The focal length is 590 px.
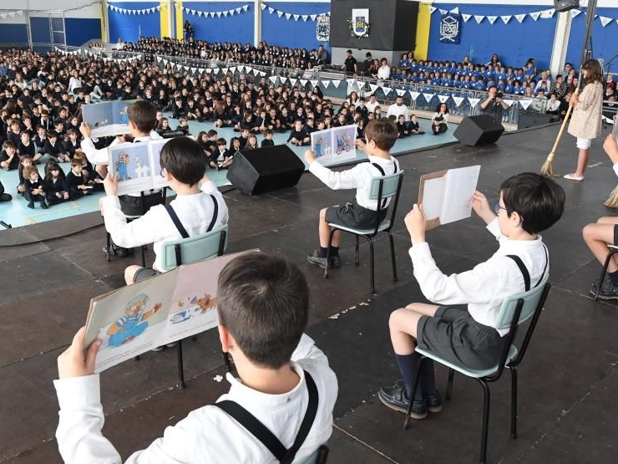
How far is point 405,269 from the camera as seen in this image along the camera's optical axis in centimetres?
458

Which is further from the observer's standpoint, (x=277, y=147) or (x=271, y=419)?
(x=277, y=147)

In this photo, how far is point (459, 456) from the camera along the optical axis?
259cm

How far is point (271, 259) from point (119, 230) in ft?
5.59

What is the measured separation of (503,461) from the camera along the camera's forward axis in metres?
2.56

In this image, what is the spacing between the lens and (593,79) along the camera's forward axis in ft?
20.9

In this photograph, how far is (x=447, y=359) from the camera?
98.8 inches

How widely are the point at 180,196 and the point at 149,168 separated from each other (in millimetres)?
1052

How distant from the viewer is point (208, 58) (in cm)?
2252

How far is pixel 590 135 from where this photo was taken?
21.8ft

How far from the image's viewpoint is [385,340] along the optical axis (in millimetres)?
3528

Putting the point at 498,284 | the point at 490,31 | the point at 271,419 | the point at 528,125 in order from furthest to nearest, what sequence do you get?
the point at 490,31, the point at 528,125, the point at 498,284, the point at 271,419

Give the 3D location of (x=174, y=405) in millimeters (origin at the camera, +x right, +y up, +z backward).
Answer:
(-664, -851, -2879)

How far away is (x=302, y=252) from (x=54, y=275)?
190cm

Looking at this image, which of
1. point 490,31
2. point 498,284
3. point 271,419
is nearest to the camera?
point 271,419

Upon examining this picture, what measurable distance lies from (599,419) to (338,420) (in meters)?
1.27

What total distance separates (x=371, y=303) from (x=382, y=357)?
67cm

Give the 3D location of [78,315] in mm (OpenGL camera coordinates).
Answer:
(-1460, -528, -3706)

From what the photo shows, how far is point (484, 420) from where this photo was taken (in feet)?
8.02

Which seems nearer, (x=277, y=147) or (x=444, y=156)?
(x=277, y=147)

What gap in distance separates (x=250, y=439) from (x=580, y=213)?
18.3ft

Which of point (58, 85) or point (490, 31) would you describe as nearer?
point (58, 85)

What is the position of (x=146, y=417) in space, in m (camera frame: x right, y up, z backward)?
(-0.77, -0.88, -2.78)
